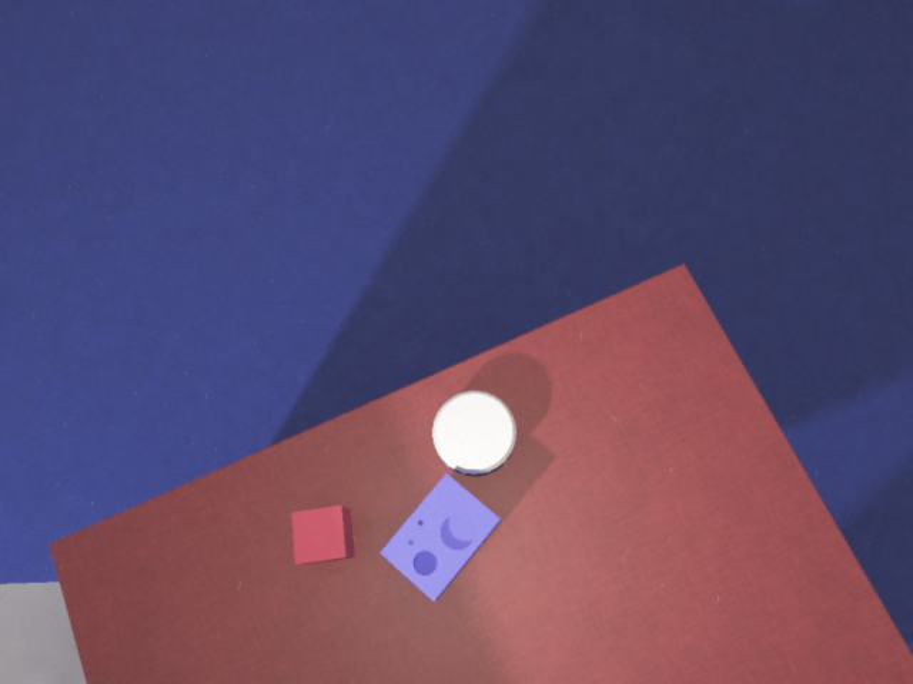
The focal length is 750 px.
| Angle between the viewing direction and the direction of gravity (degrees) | 17 |
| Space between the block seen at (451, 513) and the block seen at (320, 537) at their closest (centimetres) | 3.3 |
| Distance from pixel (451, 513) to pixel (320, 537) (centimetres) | 12.9 |
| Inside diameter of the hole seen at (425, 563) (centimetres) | 2.3 |
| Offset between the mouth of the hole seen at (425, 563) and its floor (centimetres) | 1.3 |
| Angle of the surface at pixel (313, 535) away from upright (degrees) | 90 |
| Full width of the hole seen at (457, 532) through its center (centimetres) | 3.3 |
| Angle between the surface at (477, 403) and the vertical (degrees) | 90 |
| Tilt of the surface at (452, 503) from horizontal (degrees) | 0 |
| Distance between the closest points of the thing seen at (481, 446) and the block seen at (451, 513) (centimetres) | 0.9 |
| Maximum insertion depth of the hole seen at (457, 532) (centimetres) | 0.6 |
